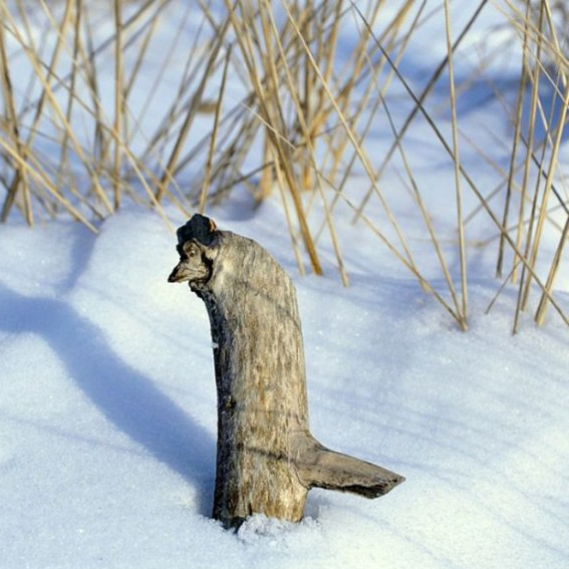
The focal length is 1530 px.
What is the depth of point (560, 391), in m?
1.996
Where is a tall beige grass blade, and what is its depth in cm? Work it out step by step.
Location: (213, 138)
Endpoints: (201, 213), (229, 46)
Apparent span = √((229 − 201)² + (213 − 46)²) = 169 px
Actual span ≈ 25.2 cm
Distance = focal length × actual span / apparent span = 1530 × 25.2 / 169 = 228.1 cm
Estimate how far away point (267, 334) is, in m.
1.784
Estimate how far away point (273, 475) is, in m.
1.753
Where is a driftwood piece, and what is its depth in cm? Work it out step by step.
Location: (261, 383)
Endpoints: (207, 218), (300, 517)
Apparent span = √((300 − 207)² + (517 − 218)²) = 313 px
Actual span ≈ 36.2 cm
Distance = focal length × actual span / apparent span = 1530 × 36.2 / 313 = 177.0 cm
